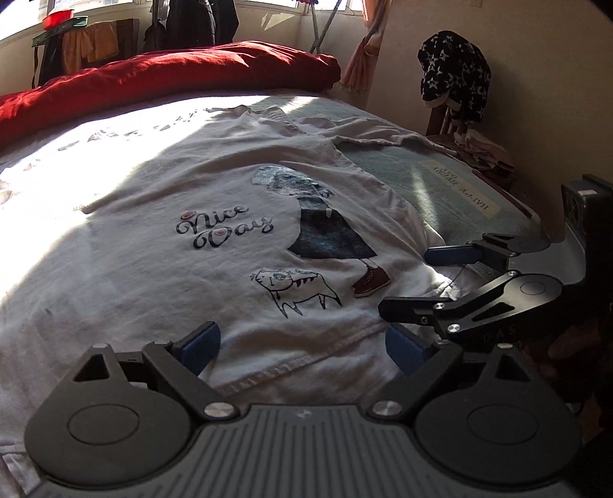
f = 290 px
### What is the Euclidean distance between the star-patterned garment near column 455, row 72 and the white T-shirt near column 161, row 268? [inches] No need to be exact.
52

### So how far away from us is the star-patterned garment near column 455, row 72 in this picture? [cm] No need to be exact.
90

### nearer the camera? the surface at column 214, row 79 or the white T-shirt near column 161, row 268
white T-shirt near column 161, row 268

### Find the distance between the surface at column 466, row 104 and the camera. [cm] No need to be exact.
101

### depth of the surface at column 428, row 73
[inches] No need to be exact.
39

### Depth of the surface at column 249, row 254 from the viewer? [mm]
203

